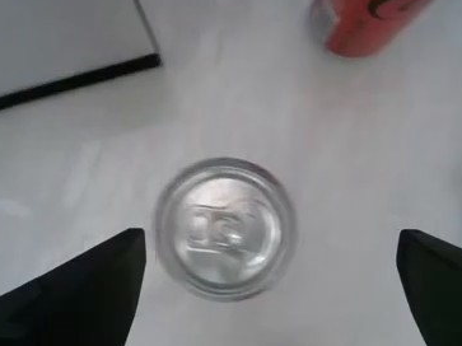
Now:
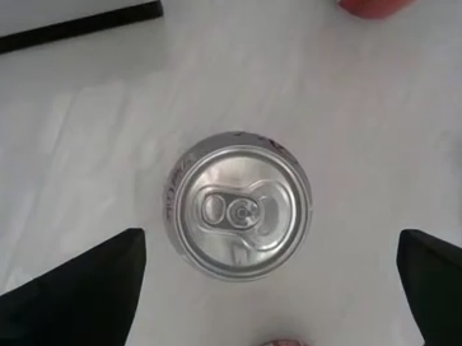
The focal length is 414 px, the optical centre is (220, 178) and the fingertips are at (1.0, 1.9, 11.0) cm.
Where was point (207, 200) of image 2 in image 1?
[193, 220]
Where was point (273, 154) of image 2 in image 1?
[252, 174]
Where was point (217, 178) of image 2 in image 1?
[201, 199]
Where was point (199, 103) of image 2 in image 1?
[199, 144]
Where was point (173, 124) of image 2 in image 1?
[178, 167]
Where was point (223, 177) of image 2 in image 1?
[207, 198]
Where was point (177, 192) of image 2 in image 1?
[165, 214]
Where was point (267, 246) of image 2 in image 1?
[254, 262]
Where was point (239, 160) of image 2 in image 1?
[223, 182]
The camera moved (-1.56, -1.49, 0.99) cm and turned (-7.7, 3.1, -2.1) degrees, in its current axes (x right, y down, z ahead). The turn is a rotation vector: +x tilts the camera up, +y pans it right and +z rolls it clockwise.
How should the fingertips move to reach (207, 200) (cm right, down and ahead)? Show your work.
Match in image 1: (193, 220)
Lens distortion: small
Corrected for the turn = (193, 220) rotated by (7.7, -3.1, 2.1) degrees = (170, 163)
Parallax in x = 170 - 207 = -37 px
Pixels from centre = 170 - 220 = -50 px
Depth = (focal length * move right - pixels from centre * move ahead) / parallax = (414 * (-1.56) - (-50) * 0.99) / (-37) = (-645.84 - (-49.5)) / (-37) = -596.34 / (-37) = 16.1 cm
Right of the camera = (x - centre x) * depth / focal length = (207 - 220) * 16.1 / 414 = -0.5 cm
Down from the camera = (y - centre y) * depth / focal length = (200 - 178) * 16.1 / 414 = 0.9 cm
From the fingertips = (right, down, depth) - fingertips = (-0.5, 0.9, 16.1) - (1.0, 1.9, 11.0) = (-1.5, -1.0, 5.1) cm
If I closed now, would that point be between the fingertips? no
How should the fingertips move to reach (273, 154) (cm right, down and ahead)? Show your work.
Match in image 1: (252, 174)
Lens distortion: small
Corrected for the turn = (252, 174) rotated by (7.7, -3.1, 2.1) degrees = (231, 119)
Parallax in x = 231 - 273 = -42 px
Pixels from centre = 231 - 220 = 11 px
Depth = (focal length * move right - pixels from centre * move ahead) / parallax = (414 * (-1.56) - 11 * 0.99) / (-42) = (-645.84 - 10.89) / (-42) = -656.73 / (-42) = 15.6 cm
Right of the camera = (x - centre x) * depth / focal length = (273 - 220) * 15.6 / 414 = 2.0 cm
Down from the camera = (y - centre y) * depth / focal length = (154 - 178) * 15.6 / 414 = -0.9 cm
From the fingertips = (right, down, depth) - fingertips = (2.0, -0.9, 15.6) - (1.0, 1.9, 11.0) = (1.0, -2.8, 4.6) cm
If I closed now, would that point be between the fingertips? no
